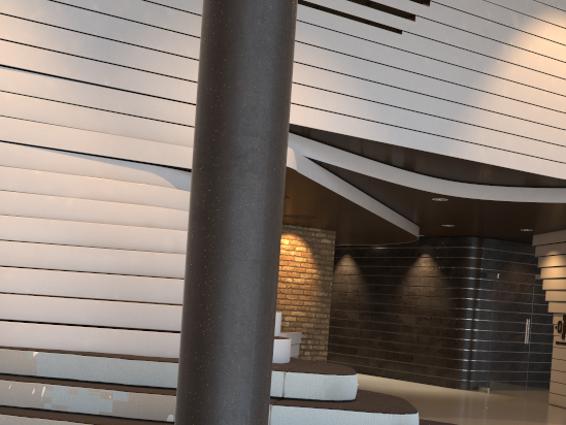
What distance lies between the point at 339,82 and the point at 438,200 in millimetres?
3497

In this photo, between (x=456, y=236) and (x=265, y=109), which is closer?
(x=265, y=109)

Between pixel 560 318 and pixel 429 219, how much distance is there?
8.83 ft

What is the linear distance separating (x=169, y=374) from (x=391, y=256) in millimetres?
12448

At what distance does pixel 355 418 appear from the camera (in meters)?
5.21

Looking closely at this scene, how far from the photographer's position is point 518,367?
606 inches

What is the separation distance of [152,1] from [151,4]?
1.1 inches

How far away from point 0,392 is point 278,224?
278cm

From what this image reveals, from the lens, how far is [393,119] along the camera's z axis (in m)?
8.82

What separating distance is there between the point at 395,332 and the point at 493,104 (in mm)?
8416

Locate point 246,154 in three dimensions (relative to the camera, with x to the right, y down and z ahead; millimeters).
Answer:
(-138, -218, 3498)

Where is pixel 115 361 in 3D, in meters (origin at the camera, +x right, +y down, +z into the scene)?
(-1.05, 0.93, 5.60)

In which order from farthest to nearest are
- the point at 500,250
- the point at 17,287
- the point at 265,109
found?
the point at 500,250, the point at 17,287, the point at 265,109

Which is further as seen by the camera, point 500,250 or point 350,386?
point 500,250

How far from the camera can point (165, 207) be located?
7082 mm

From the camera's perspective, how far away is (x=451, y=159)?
948 centimetres

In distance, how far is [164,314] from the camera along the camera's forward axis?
6043 mm

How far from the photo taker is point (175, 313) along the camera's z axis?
6049mm

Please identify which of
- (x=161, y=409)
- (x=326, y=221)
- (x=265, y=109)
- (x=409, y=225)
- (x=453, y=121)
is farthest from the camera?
(x=409, y=225)

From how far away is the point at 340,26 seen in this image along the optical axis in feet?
27.8

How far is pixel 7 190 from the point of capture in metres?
6.44

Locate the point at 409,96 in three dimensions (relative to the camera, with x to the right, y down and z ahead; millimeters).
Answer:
(1203, -1091, 8956)

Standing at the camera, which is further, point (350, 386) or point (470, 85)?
point (470, 85)
